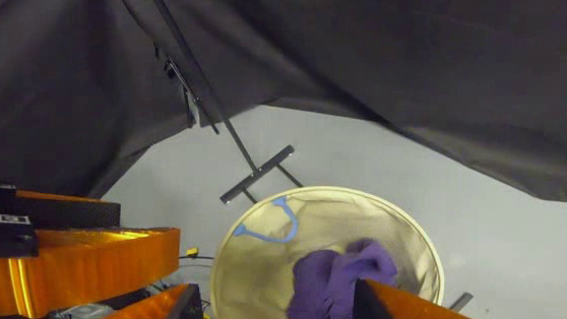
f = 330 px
### Tell me the distance from the camera to the dark rack pole seen at x=166, y=13. [metres] Tell me briefly.
Estimated at 0.552 m.

### Camera-to-point x=398, y=76 range in metres? Tell me briefly.
About 0.816 m from the camera.

### Which is nearest the camera out of point x=108, y=143 and point x=532, y=72? Tell me briefly.
Closer: point x=532, y=72

### How far is point x=290, y=140 located from the dark rack pole seen at x=166, y=13 in metres? Tell me briefly.
About 0.724 m, straight-line.

### does point x=317, y=120 exceed 0.51 m in distance from the camera
Yes

